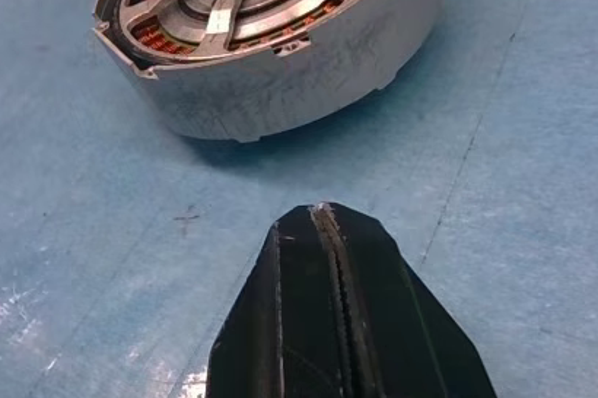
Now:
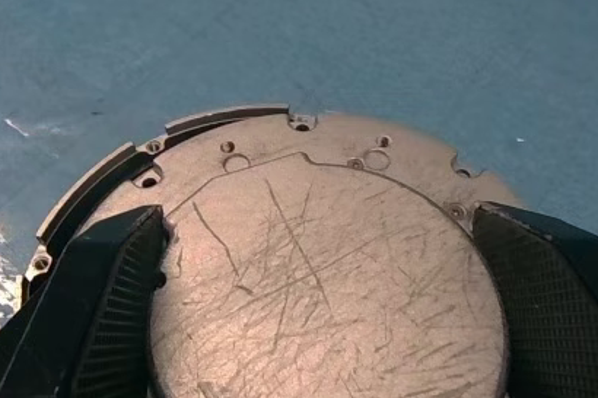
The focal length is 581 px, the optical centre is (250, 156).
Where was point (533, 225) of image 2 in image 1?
on the gripper
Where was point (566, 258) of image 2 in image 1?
on the gripper
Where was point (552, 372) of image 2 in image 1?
on the gripper
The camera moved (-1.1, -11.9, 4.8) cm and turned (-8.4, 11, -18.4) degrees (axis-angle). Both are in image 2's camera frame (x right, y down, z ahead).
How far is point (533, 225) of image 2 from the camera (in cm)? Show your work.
In image 1: it moves with the camera, so can't triangulate
Depth ≈ 8.6 cm
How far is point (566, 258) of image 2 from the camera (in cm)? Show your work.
In image 1: it moves with the camera, so can't triangulate
Depth ≈ 7.6 cm
